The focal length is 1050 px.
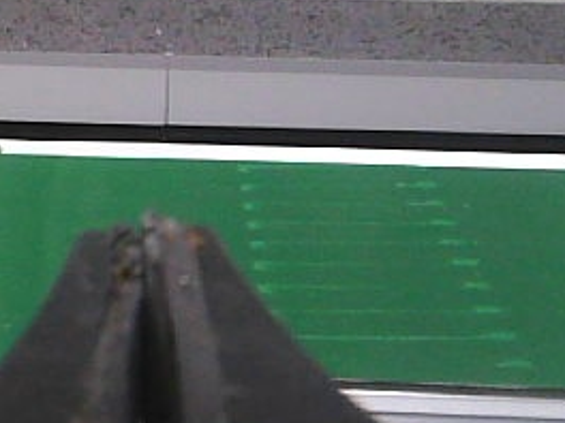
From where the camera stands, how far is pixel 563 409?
0.340 m

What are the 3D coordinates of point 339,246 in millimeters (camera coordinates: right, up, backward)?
(21, -13, -403)

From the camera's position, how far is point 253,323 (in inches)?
3.81

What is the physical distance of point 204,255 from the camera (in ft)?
0.363

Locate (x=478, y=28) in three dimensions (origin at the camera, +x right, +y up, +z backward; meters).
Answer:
(0.112, 0.105, -0.615)

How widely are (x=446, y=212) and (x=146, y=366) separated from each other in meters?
0.335

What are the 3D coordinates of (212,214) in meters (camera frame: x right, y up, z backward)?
(-0.027, -0.001, -0.419)

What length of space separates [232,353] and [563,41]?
1.851 feet

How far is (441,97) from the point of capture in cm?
64.5

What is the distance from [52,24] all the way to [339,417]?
538mm

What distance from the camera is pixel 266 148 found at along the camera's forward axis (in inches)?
25.18

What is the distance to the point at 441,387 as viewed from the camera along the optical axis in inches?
13.26

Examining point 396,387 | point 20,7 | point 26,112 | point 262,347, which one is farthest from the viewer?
point 26,112

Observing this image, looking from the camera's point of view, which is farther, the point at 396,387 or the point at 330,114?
the point at 330,114

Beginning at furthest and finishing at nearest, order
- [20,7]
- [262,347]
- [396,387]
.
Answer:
[20,7]
[396,387]
[262,347]

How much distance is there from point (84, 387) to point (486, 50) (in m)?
0.564

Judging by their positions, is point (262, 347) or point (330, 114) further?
point (330, 114)

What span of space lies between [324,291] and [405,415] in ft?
0.183

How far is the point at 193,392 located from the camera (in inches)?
3.46

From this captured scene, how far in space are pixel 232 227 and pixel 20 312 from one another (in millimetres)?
95

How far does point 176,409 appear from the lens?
0.093m

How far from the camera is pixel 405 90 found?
2.105ft

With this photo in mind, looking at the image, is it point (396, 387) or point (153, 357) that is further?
point (396, 387)
